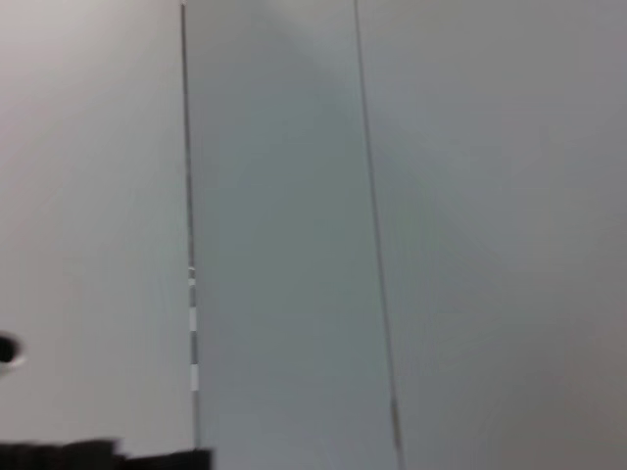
Q: What's the camera depth reading for pixel (369,212) in centimeters? Digits only.
A: 66.2
Q: Which of pixel (494,124) and pixel (358,260) is at the greater distance from the camera?
A: pixel (358,260)
Q: What distance separates pixel (494,124) from pixel (416,223) in centimeters? Digits only.
A: 12.4
Q: how far away is pixel (4,36) from the camera in this shot
(Unit: centimeters) Digits only.
A: 82.4
Q: Depth reading at pixel (365,20) in centimeters? Digits only.
A: 69.1
